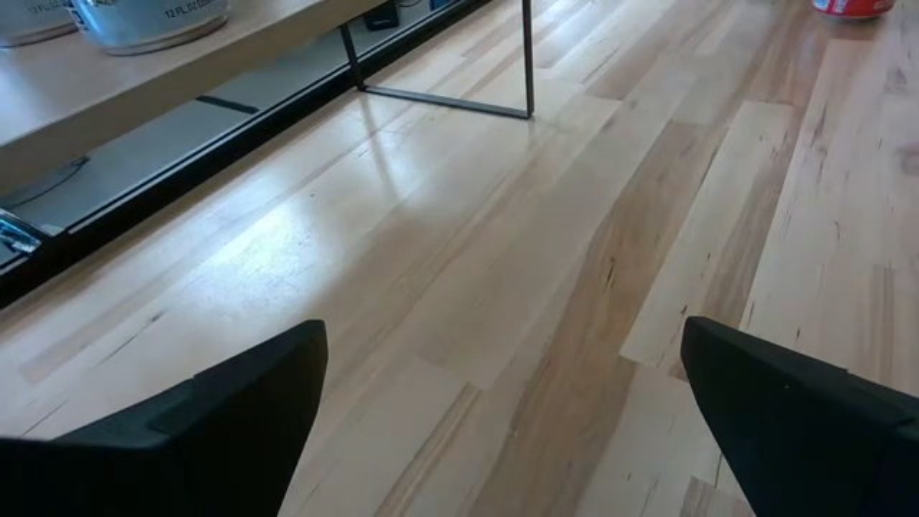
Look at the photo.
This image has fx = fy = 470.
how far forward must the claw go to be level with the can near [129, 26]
Around 9.3 centimetres.

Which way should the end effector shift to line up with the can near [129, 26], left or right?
Left.

